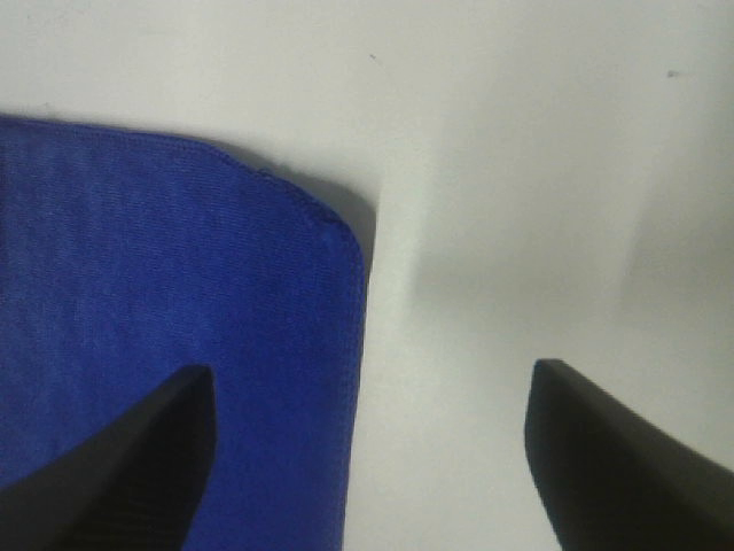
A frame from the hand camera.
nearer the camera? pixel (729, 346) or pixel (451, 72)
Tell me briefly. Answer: Pixel (729, 346) and pixel (451, 72) differ in depth, and the closer of them is pixel (729, 346).
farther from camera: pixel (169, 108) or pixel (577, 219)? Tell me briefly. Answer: In this photo, of pixel (169, 108) and pixel (577, 219), the more distant one is pixel (169, 108).
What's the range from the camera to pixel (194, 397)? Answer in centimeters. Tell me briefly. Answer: From the viewpoint of this photo, pixel (194, 397) is 10.6 centimetres away.
